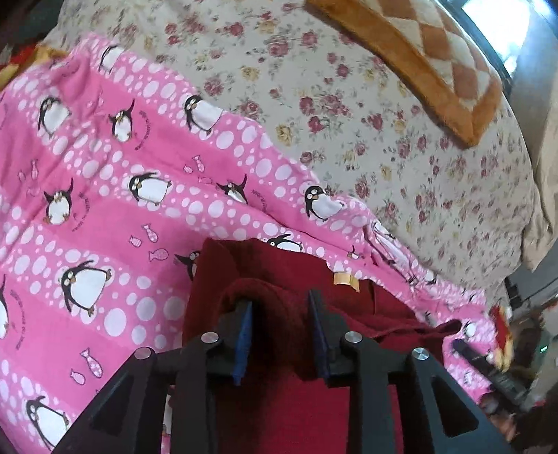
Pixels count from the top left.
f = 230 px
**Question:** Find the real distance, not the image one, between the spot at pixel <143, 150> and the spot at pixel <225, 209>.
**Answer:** Approximately 139 millimetres.

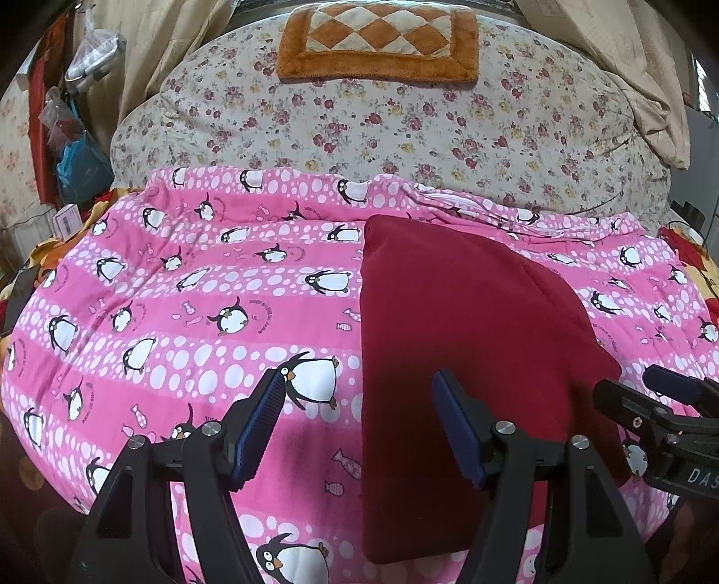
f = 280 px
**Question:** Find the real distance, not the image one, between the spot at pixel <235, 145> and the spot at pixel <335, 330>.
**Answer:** Approximately 478 millimetres.

